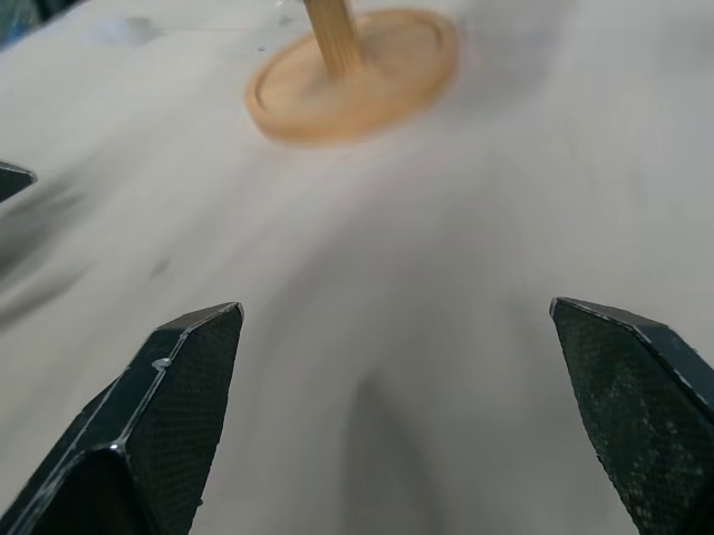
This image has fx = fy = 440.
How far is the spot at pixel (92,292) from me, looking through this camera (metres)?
The spot at pixel (92,292) sits about 0.204 metres away.
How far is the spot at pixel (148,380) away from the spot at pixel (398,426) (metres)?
That's roughly 0.080 metres.
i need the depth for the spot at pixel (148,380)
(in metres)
Approximately 0.063 metres.
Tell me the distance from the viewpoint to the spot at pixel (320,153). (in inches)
Its depth is about 8.9 inches.
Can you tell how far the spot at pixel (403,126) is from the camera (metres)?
That's 0.219 metres.
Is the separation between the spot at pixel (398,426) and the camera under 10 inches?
yes
